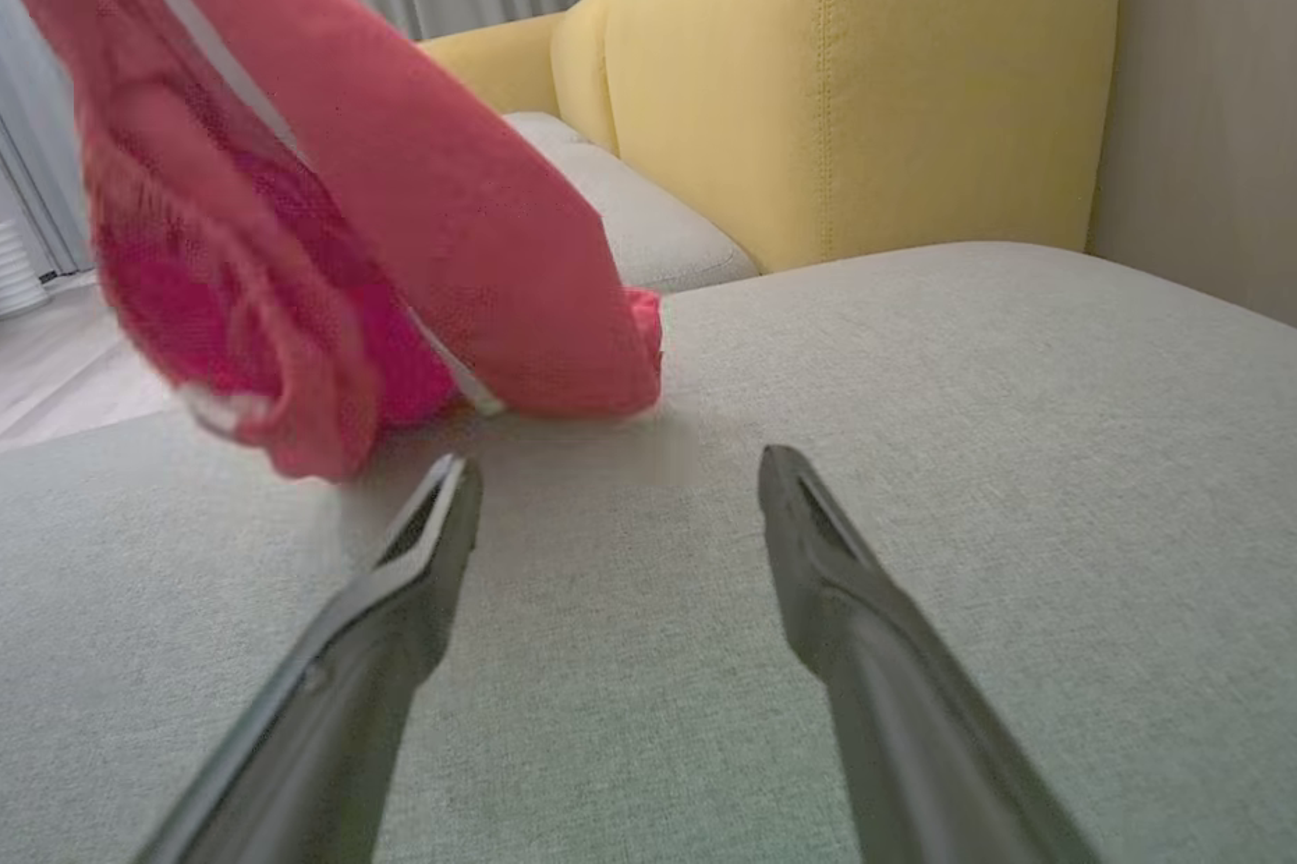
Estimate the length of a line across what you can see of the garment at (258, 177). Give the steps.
Physical size ≈ 13.3 cm
Edges: (123, 323), (394, 32)
Size in pixels = √((394 − 123)² + (323 − 32)²) = 398 px
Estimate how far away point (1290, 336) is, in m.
0.342
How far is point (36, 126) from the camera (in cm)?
324.1
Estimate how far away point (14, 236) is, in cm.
282.6
